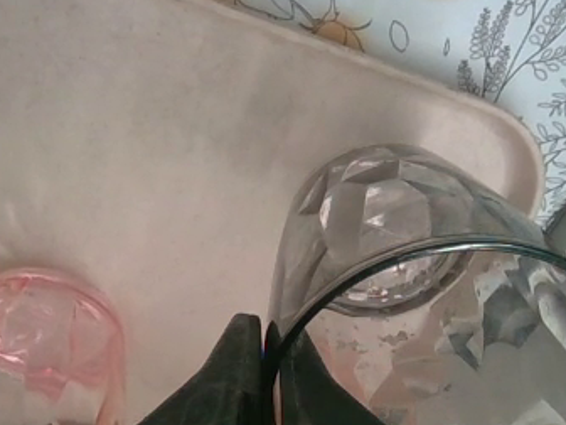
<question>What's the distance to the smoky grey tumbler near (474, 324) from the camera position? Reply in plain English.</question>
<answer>Depth: 171mm.</answer>
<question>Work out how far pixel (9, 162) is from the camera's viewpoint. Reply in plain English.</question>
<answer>217mm from the camera.</answer>
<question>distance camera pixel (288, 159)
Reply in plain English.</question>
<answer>Estimated at 221mm.</answer>
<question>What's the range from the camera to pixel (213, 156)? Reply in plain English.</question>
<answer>It's about 219mm away.</answer>
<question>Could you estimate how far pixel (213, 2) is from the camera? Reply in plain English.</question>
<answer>Its depth is about 187mm.</answer>
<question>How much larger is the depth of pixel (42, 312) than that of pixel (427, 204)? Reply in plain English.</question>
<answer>70mm more distance.</answer>
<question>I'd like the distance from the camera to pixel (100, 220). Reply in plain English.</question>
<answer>I'd estimate 231mm.</answer>
